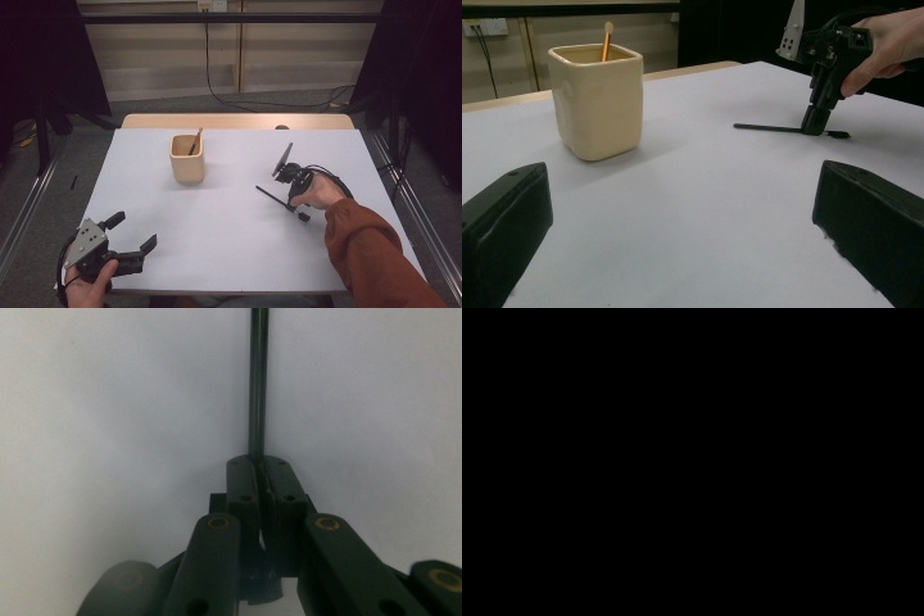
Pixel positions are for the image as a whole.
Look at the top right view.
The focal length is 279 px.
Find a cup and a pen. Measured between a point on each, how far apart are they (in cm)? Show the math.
Cup: pixel (597, 99), depth ≈ 26.9 cm
Pen: pixel (768, 129), depth ≈ 39.8 cm
Offset in the image plane ≈ 21.9 cm
Depth offset = 39.8 - 26.9 = 12.9 cm
Total distance = sqrt(offset in the image plane^2 + depth offset^2) = sqrt(21.9^2 + 12.9^2) = 25.4 cm
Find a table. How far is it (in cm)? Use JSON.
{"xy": [691, 212], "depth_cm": 25.3}
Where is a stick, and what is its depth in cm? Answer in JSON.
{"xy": [607, 40], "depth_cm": 32.2}
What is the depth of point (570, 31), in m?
1.464
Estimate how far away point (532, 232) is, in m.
0.082
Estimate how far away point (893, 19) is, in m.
0.303
